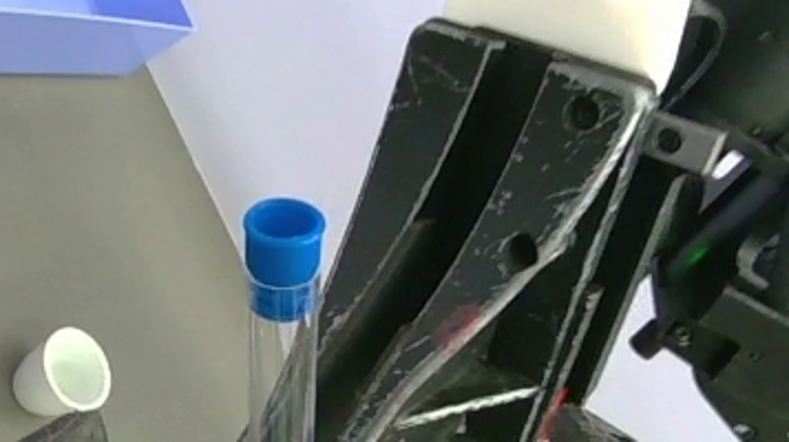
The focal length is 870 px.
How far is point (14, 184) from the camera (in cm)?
51.9
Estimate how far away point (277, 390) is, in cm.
15.8
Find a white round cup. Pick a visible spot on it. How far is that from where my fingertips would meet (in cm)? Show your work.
Where the fingertips would meet: pixel (324, 431), depth ~ 14.9 cm
White round cup: pixel (65, 374), depth ~ 46.4 cm
Forward = object depth - fingertip depth = 46.4 - 14.9 = 31.5 cm
Right of the fingertips ~ -13.7 cm
Down from the fingertips ~ 1.0 cm
Total distance = sqrt(forward**2 + right**2 + down**2) = sqrt(31.5**2 + (-13.7)**2 + 1.0**2) = 34.4 cm
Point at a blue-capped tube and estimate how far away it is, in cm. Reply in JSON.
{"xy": [286, 228], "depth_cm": 13.8}
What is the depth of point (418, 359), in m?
0.18
